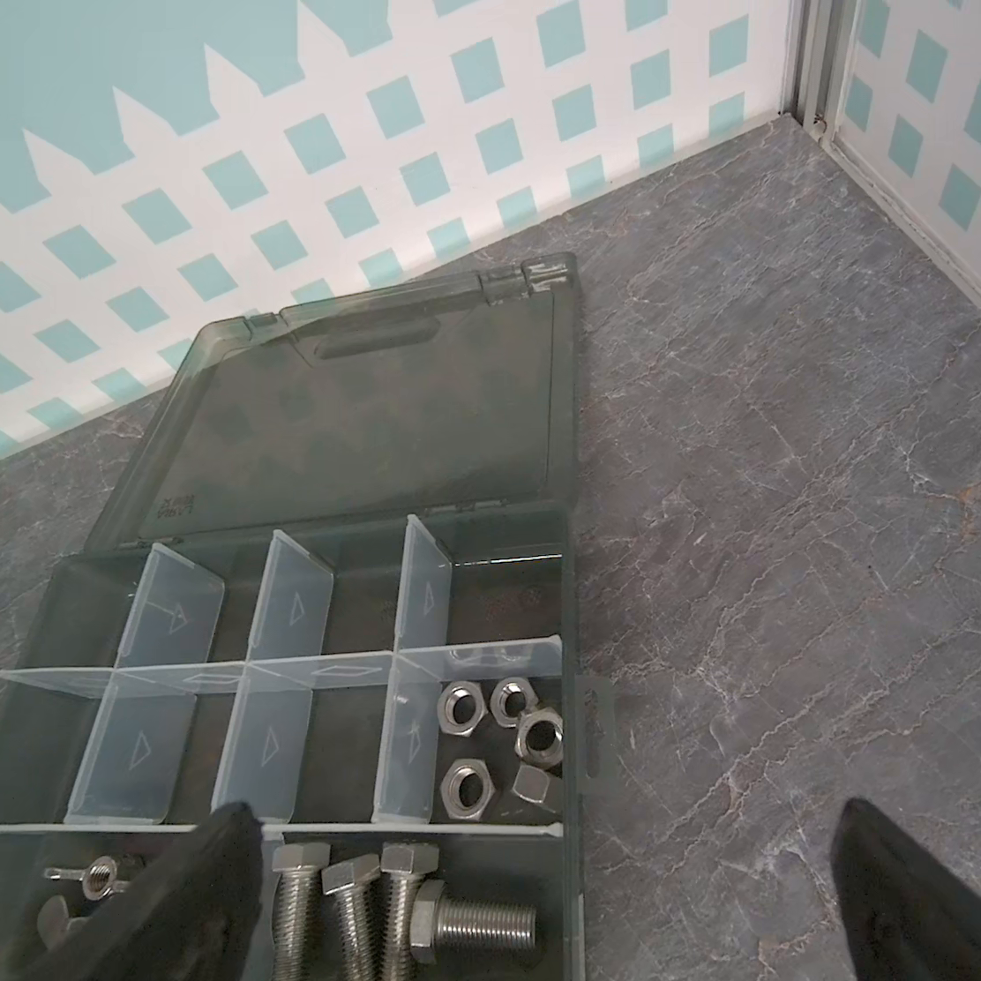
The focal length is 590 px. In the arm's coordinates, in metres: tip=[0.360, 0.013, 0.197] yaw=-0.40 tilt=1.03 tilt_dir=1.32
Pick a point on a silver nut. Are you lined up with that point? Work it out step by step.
Silver nut: pixel (540, 722)
Where the gripper would land, going straight down: (647, 872)
Error right in the picture ~ -0.042 m
Error up in the picture ~ 0.056 m
Picture right, in the arm's axes = (cos(yaw), sin(yaw)) = (cos(-0.40), sin(-0.40)) = (0.921, -0.389)
Picture up, in the arm's axes = (-sin(yaw), cos(yaw)) = (0.389, 0.921)
Move = error right * picture right + error up * picture up = -0.042 * (0.921, -0.389) + 0.056 * (0.389, 0.921) = (-0.017, 0.068) m
Goal = tip + move = (0.360, 0.013) + (-0.017, 0.068) = (0.343, 0.081) m
Distance to move = sqrt((-0.017)**2 + 0.068**2) = 0.070 m
Lined up (within 0.02 m)? 0.070 >= 0.02, so no
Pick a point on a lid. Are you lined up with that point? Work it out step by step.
Lid: pixel (381, 402)
Where the gripper would land, going straight down: (647, 872)
Error right in the picture ~ -0.154 m
Error up in the picture ~ 0.259 m
Picture right, in the arm's axes = (cos(yaw), sin(yaw)) = (cos(-0.40), sin(-0.40)) = (0.921, -0.389)
Picture up, in the arm's axes = (-sin(yaw), cos(yaw)) = (0.389, 0.921)
Move = error right * picture right + error up * picture up = -0.154 * (0.921, -0.389) + 0.259 * (0.389, 0.921) = (-0.041, 0.298) m
Goal = tip + move = (0.360, 0.013) + (-0.041, 0.298) = (0.319, 0.311) m
Distance to move = sqrt((-0.041)**2 + 0.298**2) = 0.301 m
Lined up (within 0.02 m)? 0.301 >= 0.02, so no
